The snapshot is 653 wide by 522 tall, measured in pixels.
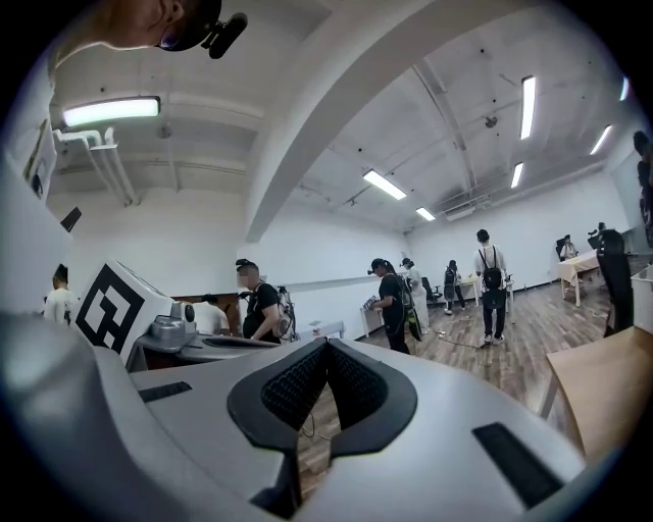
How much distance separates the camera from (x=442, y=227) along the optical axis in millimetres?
4481

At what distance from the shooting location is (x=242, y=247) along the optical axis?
6.730 feet

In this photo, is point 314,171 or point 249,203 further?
point 314,171

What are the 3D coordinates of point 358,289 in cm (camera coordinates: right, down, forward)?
(70.2, 61.4, 349.8)

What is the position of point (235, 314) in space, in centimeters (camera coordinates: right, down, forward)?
(-127.0, 70.8, 184.9)

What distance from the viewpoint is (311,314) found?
104.00 inches

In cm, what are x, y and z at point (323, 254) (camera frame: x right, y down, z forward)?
(-8.7, -16.2, 299.0)

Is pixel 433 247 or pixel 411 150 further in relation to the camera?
pixel 433 247

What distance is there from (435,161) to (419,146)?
27.01 inches

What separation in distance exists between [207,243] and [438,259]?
6.12 metres

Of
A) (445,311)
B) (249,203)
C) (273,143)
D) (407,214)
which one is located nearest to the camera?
(273,143)

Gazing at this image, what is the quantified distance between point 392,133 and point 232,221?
2.80m

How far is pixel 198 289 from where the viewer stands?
1.62 meters

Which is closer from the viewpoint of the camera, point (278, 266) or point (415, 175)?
point (278, 266)

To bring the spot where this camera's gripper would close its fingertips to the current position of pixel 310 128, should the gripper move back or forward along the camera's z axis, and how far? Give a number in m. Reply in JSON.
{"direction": "forward", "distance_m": 0.593}

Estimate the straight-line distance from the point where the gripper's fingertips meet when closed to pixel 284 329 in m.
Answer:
1.17

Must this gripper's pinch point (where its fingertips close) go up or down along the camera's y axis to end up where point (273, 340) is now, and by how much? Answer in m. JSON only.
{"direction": "down", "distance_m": 0.558}

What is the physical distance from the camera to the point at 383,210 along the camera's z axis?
409.1cm

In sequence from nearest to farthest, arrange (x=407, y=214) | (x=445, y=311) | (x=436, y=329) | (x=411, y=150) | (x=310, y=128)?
(x=310, y=128)
(x=411, y=150)
(x=436, y=329)
(x=445, y=311)
(x=407, y=214)

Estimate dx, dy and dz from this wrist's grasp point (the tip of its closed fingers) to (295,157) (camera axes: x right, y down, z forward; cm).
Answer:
(-21.0, -74.5, 77.6)

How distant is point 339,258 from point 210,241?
2.34 metres

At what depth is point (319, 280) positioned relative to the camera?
280.9cm

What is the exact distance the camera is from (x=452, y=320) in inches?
117.92

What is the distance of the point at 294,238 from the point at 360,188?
174.0 cm

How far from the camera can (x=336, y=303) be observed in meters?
3.02

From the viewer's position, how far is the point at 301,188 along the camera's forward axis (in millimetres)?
2534

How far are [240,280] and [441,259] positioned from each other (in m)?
5.68
